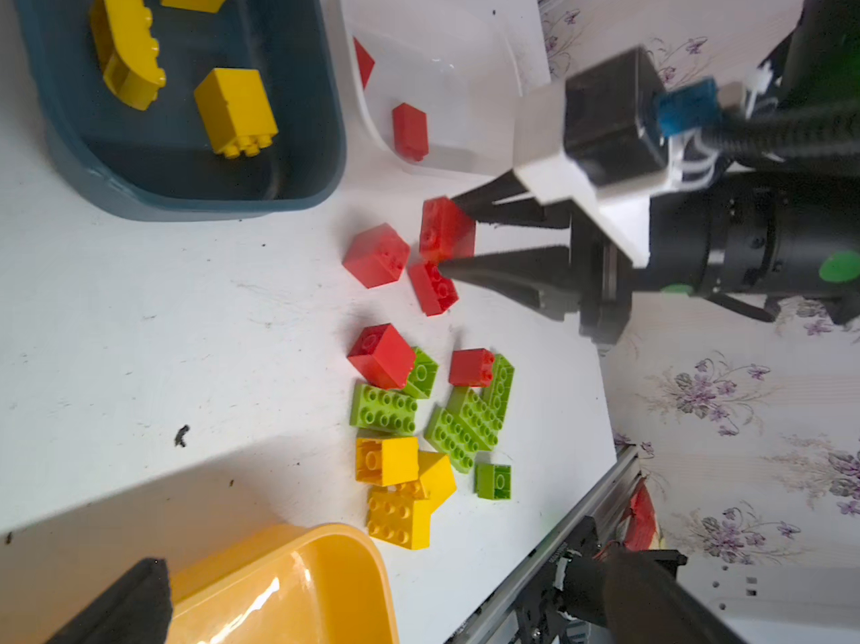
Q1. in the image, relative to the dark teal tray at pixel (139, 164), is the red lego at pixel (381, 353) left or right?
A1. right

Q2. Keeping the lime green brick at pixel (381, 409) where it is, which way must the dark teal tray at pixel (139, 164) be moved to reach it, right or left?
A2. right

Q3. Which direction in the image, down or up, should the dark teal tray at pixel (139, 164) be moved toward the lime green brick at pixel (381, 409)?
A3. down

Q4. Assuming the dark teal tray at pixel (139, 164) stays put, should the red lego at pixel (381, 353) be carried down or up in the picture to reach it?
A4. up

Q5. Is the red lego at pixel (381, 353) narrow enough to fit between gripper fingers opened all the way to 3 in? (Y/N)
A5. Y.

